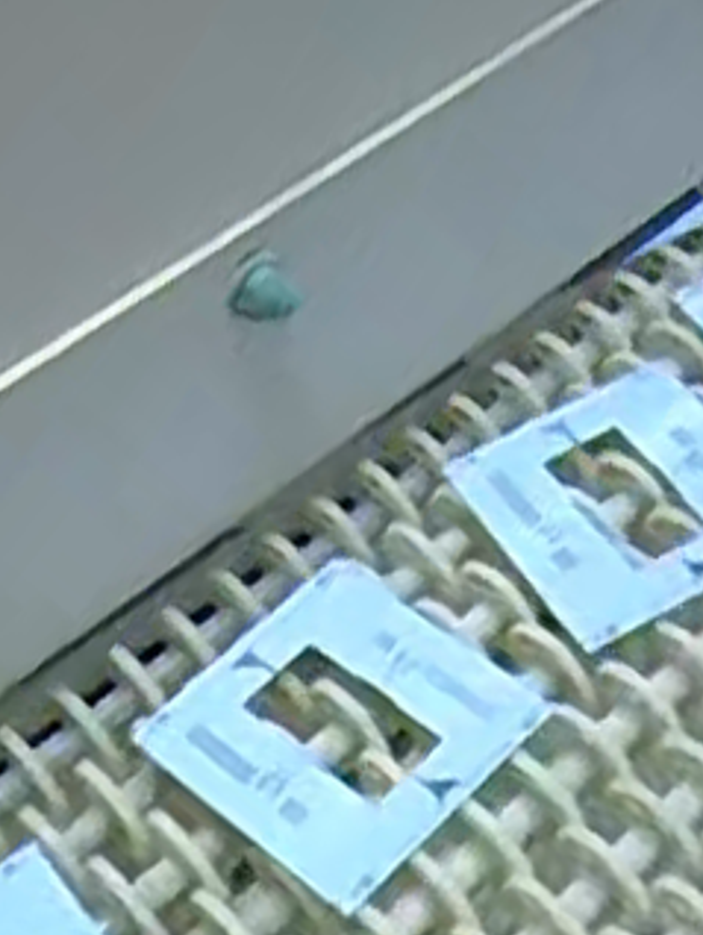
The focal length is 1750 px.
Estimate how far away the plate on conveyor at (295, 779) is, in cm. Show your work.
Edge pixels: (436, 623), (237, 829)
True size ~ 9.9 cm
Size in the image = sqrt((436 - 237)**2 + (829 - 623)**2) = 286 px
Distance = focal length * true size / size in the image = 1750 * 9.9 / 286 = 60.6 cm
